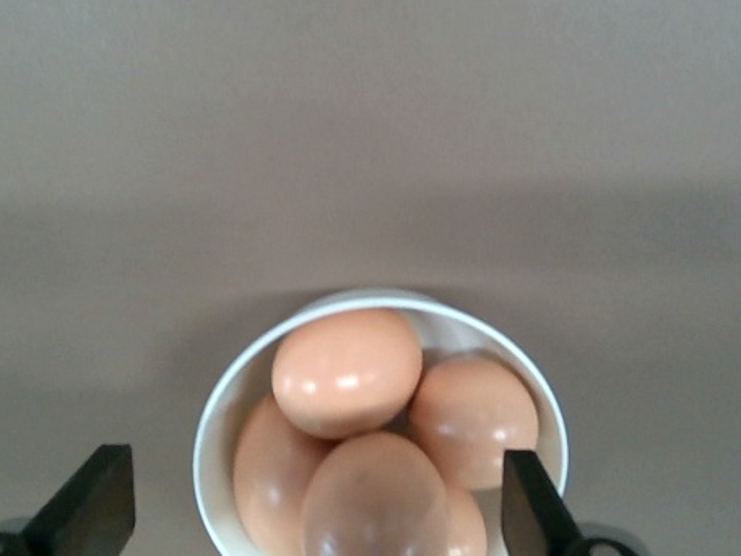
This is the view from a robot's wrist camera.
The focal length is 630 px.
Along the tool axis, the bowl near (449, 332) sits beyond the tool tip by 5.6 centimeters.
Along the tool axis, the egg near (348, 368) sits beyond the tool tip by 2.7 centimeters.
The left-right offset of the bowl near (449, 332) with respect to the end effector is 4.1 centimeters to the right.
